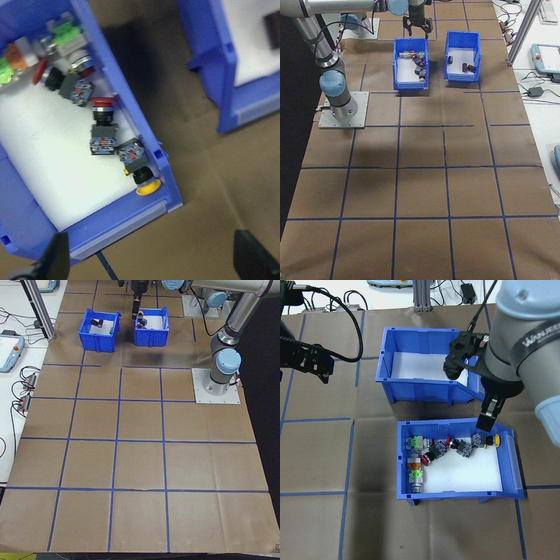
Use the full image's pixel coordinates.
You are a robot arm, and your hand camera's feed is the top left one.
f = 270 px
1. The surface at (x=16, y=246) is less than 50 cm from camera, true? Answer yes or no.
yes
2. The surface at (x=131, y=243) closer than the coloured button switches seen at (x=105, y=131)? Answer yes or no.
no
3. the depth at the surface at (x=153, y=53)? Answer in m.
around 0.412 m
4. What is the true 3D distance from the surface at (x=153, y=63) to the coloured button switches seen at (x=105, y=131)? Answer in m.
around 0.135 m
